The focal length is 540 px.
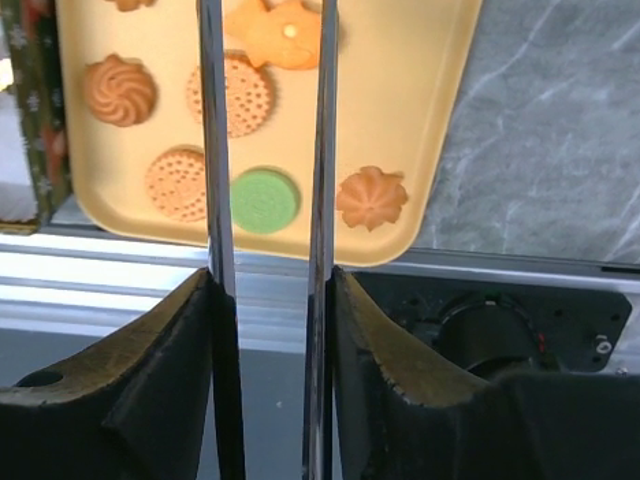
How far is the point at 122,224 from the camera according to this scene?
349mm

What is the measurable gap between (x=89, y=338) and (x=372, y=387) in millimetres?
388

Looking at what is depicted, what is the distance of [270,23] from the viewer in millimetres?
280

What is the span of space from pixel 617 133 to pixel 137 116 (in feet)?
0.93

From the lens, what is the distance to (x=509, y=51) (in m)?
0.30

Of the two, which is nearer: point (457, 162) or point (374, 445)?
point (374, 445)

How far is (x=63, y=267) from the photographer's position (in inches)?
14.86

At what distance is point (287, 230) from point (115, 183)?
4.55 inches

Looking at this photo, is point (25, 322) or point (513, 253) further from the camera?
point (25, 322)

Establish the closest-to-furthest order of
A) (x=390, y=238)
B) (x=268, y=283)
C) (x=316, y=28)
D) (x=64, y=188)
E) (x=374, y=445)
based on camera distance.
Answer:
(x=374, y=445) < (x=316, y=28) < (x=64, y=188) < (x=390, y=238) < (x=268, y=283)

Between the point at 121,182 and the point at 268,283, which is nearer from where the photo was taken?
the point at 121,182

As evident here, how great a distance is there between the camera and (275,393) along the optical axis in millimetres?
437

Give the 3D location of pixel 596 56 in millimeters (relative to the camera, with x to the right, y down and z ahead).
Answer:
(154, -102, 301)

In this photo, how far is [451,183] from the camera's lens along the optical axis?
0.34 metres

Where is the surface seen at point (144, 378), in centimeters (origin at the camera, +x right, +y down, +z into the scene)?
(-2.6, 2.0, 7.9)

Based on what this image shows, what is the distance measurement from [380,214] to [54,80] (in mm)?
207

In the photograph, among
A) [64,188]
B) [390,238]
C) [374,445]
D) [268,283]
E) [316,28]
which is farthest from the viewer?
[268,283]

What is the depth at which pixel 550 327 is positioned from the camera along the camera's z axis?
392 mm

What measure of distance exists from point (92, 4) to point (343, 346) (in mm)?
264

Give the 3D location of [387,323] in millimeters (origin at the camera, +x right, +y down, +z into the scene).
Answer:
(13, 16, 104)

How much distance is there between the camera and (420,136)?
321 millimetres

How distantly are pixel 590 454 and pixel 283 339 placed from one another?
38.5 centimetres

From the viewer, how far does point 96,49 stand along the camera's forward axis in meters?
0.29
